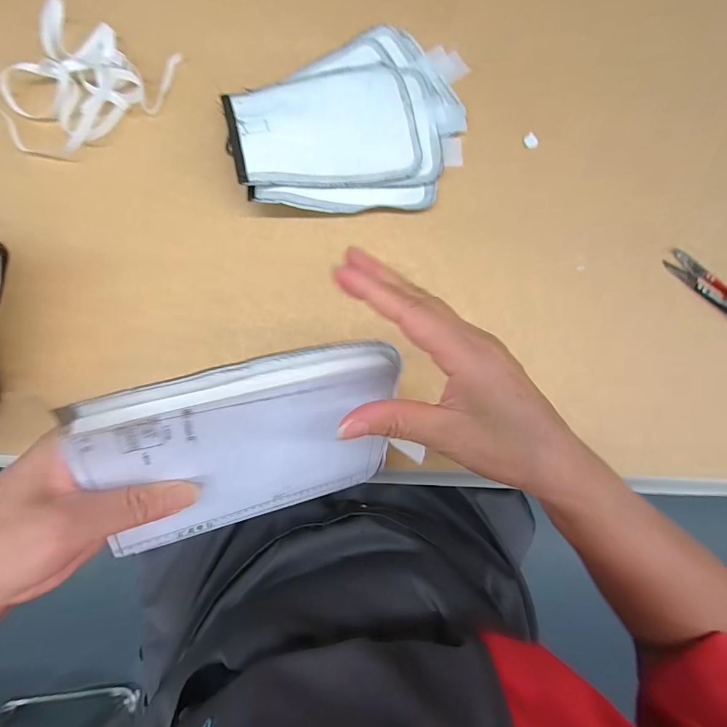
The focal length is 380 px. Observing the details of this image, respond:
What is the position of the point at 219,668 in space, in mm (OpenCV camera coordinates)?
(-107, 228, 284)

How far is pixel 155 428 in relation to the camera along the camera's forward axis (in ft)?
0.63

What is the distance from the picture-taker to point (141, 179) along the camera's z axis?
39.5cm

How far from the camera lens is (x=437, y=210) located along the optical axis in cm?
38.4

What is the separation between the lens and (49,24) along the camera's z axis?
1.278 ft

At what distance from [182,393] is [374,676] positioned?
0.611ft

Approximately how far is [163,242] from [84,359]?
0.450ft

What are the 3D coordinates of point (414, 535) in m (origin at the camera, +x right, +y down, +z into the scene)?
(0.052, 0.174, 0.385)

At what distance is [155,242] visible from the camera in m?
0.39

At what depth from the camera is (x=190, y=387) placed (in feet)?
0.65

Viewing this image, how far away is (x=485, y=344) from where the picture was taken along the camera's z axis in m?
0.19

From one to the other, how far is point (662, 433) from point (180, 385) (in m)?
0.41

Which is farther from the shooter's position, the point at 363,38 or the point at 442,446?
the point at 363,38

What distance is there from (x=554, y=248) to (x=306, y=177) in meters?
0.26

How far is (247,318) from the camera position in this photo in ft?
1.24

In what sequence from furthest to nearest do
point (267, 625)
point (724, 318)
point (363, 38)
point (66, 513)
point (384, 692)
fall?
point (363, 38)
point (724, 318)
point (267, 625)
point (384, 692)
point (66, 513)

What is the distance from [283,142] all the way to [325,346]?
247mm

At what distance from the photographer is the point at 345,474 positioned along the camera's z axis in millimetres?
288

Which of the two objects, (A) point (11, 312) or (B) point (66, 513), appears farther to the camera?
(A) point (11, 312)

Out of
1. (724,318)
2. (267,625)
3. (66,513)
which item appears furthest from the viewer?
(724,318)

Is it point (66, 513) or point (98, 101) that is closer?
point (66, 513)

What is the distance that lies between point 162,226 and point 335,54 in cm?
26.1

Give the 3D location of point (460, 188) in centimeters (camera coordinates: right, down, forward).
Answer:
(9.9, -17.9, 38.9)
